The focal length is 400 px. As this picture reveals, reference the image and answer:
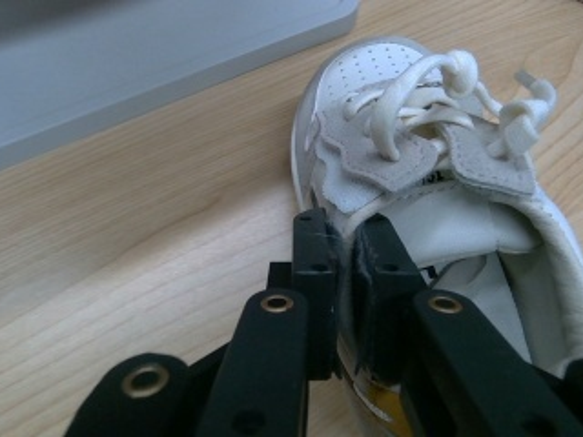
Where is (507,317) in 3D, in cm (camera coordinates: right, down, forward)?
(7.0, 3.2, 12.7)

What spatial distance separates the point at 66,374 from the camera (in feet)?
0.487

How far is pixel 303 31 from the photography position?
0.689 feet

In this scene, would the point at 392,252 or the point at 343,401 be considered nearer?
the point at 392,252

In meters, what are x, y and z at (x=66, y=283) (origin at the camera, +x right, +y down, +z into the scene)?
(-0.092, 0.026, 0.163)

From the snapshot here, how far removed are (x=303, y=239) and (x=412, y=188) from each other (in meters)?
0.038

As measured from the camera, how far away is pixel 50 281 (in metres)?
0.163

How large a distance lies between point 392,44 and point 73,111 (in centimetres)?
14.8

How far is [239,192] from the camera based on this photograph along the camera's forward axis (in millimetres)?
181

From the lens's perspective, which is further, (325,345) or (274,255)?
(274,255)

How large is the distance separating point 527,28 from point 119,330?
0.885ft

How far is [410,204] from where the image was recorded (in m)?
0.112

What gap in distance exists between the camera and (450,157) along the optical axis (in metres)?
0.103

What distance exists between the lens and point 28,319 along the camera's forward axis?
15.6 cm

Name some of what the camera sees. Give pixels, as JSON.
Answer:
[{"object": "shoe", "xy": [450, 182]}, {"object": "laces", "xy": [423, 90]}]

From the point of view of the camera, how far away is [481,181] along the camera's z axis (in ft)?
0.314

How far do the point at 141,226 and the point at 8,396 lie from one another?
77 millimetres
